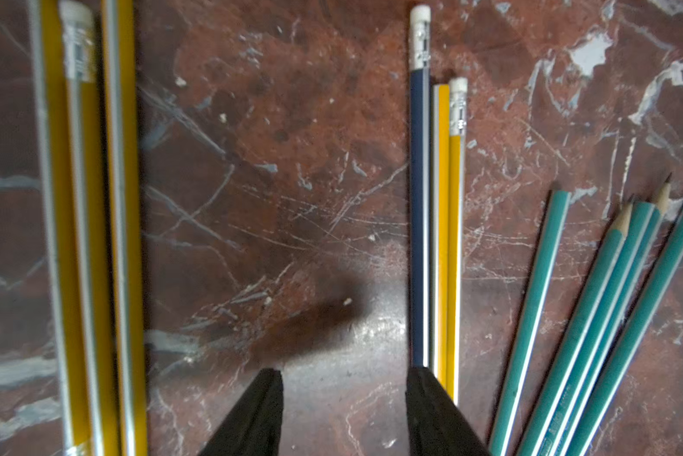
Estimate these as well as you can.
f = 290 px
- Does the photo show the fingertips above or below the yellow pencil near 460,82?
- below
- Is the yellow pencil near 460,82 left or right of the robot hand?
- right
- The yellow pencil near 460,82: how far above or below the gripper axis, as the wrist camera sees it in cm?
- up by 8.1 centimetres
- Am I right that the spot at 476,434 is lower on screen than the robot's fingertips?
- yes
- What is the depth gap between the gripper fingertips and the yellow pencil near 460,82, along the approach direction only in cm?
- roughly 5.3 centimetres
